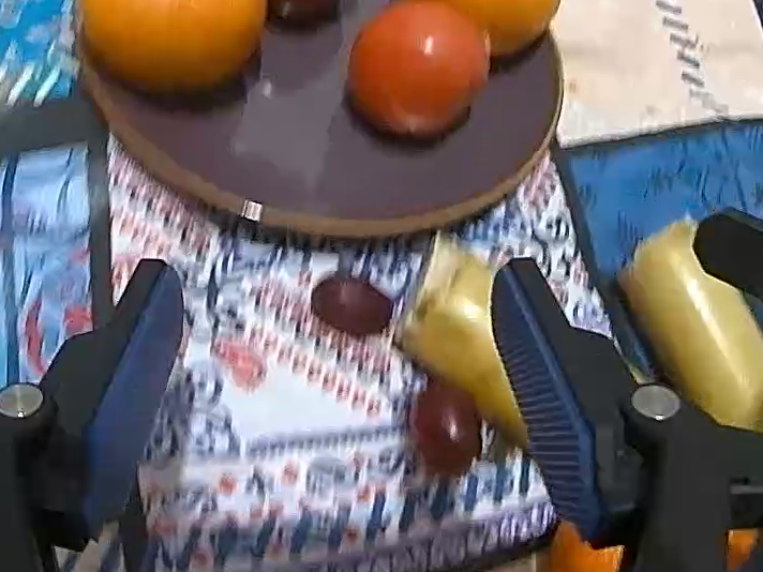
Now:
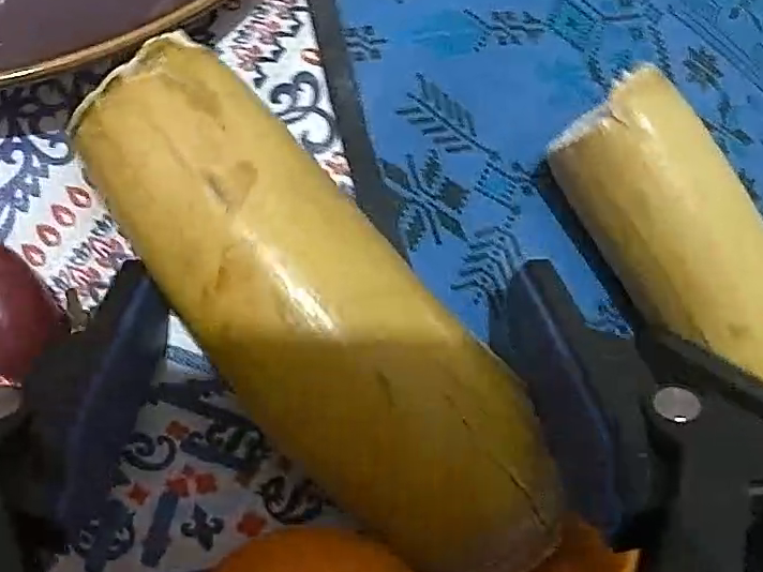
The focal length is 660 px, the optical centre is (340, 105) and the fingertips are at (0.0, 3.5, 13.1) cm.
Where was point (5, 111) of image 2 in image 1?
[392, 239]
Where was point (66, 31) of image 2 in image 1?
[432, 191]
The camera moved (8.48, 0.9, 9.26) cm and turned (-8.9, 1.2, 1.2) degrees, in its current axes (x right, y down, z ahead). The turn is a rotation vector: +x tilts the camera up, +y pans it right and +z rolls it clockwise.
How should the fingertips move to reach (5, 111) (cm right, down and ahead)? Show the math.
In image 1: (392, 239)
Lens distortion: too large to triangulate
Depth ≈ 12.5 cm
Right of the camera ≈ -7.0 cm
Down from the camera ≈ 0.1 cm
Offset = (right, down, depth) - fingertips = (-7.0, 0.1, 12.5) - (0.0, 3.5, 13.1) = (-7.0, -3.4, -0.6) cm
Between the fingers? no
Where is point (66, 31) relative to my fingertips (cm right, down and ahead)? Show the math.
In image 1: (432, 191)
Lens distortion: noticeable, but triangulation still works here
Without the rotation = (432, 191) rotated by (8.9, -1.2, -1.2) degrees = (418, 86)
Shift in x = 418 - 66 = 352 px
Pixels from centre = 418 - 340 = 78 px
Depth = (focal length · move right - pixels from centre · move ahead) / shift = (660 · 8.48 - 78 · 9.26) / 352 = (5596.8 - 722.28) / 352 = 4874.52 / 352 = 13.8 cm
Right of the camera ≈ -6.2 cm
Down from the camera ≈ -1.7 cm
Offset = (right, down, depth) - fingertips = (-6.2, -1.7, 13.8) - (0.0, 3.5, 13.1) = (-6.2, -5.2, 0.7) cm
Between the fingers? no
